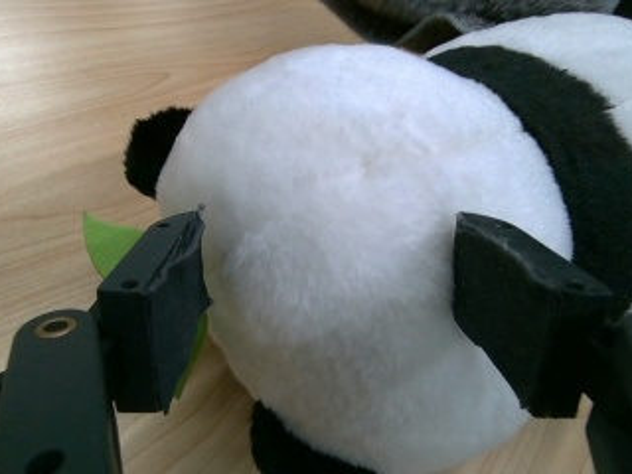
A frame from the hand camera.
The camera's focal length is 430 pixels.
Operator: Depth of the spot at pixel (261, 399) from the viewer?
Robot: 113 millimetres
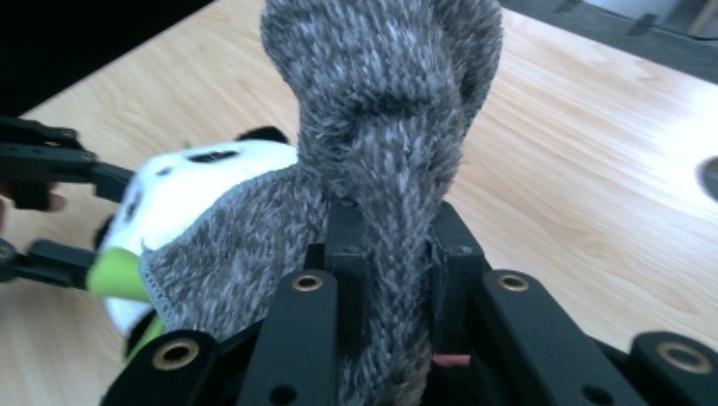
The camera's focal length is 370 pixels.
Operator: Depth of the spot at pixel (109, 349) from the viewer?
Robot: 250 millimetres
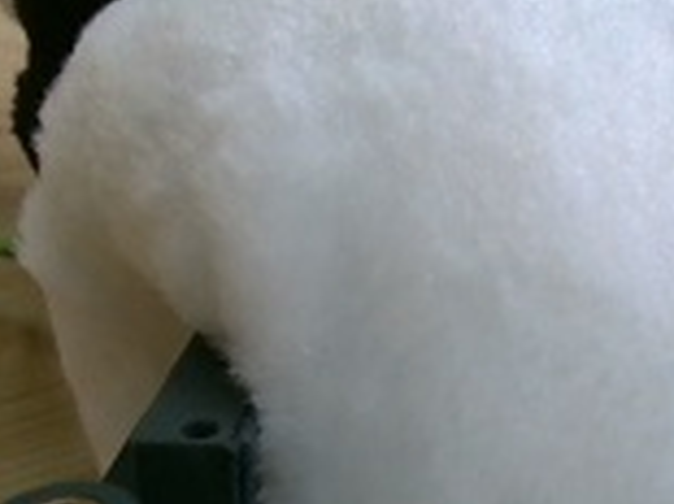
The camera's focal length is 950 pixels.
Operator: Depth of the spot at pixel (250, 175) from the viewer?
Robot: 82 millimetres
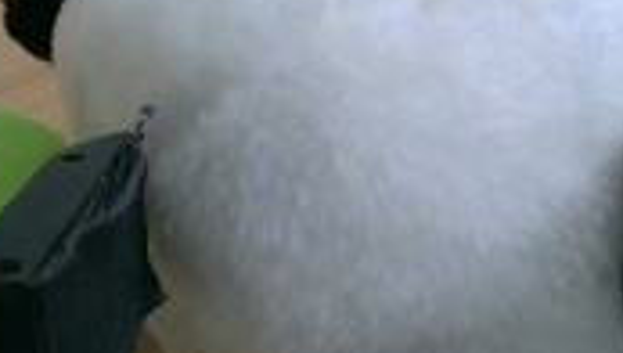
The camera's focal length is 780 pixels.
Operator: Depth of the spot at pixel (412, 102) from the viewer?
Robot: 110 millimetres
